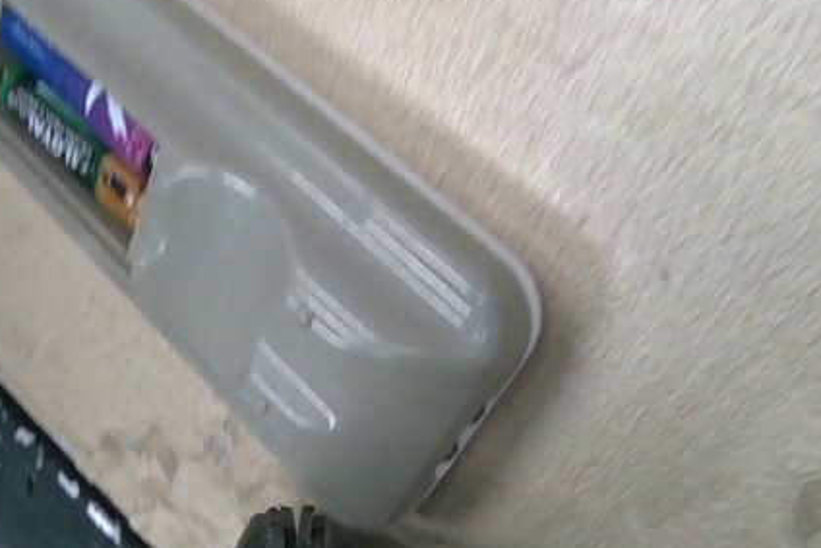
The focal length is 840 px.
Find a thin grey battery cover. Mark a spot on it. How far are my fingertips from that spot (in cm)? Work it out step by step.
Where the fingertips would meet: pixel (300, 519), depth ≈ 14.8 cm
Thin grey battery cover: pixel (339, 299), depth ≈ 11.0 cm
Forward = object depth - fingertip depth = 11.0 - 14.8 = -3.8 cm
Right of the fingertips ≈ 0.6 cm
Down from the fingertips ≈ -3.5 cm
Total distance = √(forward² + right² + down²) = √((-3.8)² + 0.6² + (-3.5)²) = 5.2 cm
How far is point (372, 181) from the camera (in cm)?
11.0
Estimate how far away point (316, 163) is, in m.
0.111
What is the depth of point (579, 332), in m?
0.111
